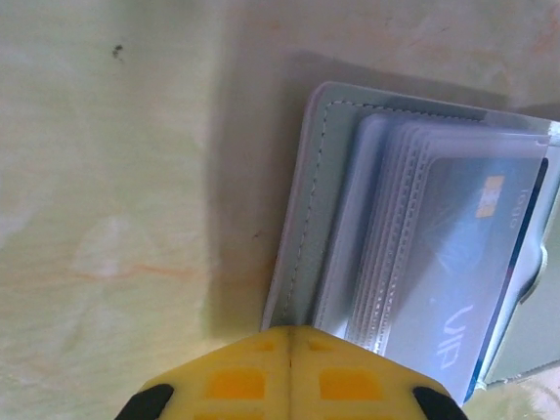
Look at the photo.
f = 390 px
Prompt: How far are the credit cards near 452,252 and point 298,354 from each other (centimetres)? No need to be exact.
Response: 5 cm

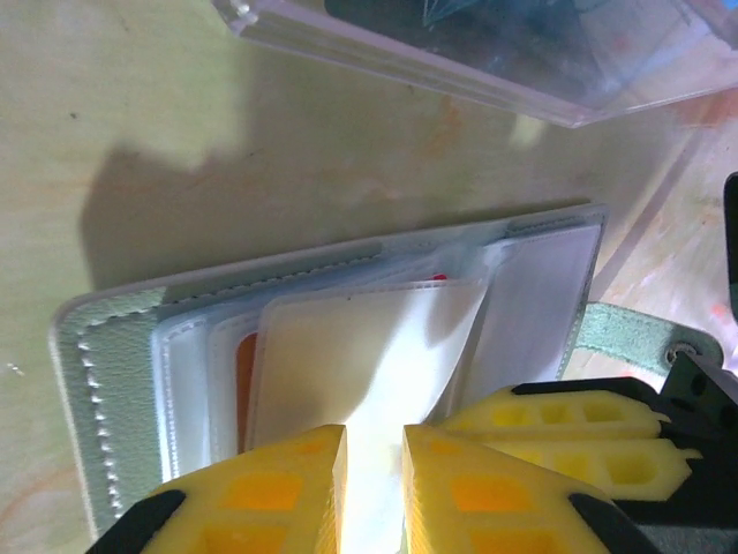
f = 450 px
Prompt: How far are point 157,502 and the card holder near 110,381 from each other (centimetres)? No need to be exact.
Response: 2 cm

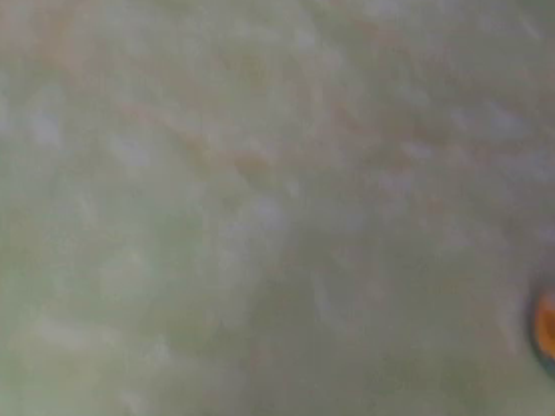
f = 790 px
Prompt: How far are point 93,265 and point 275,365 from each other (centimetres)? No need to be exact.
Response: 8 cm

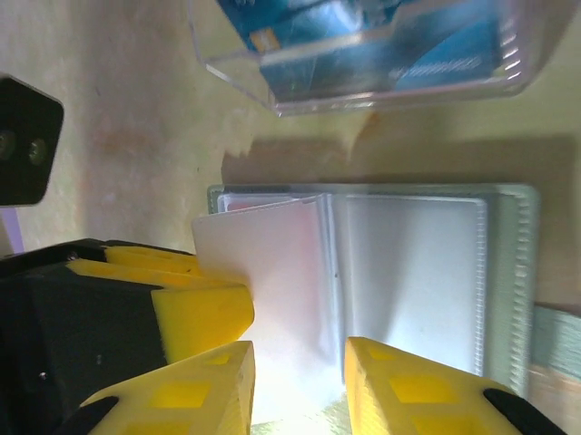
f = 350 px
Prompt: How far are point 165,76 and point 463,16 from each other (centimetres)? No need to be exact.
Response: 18 cm

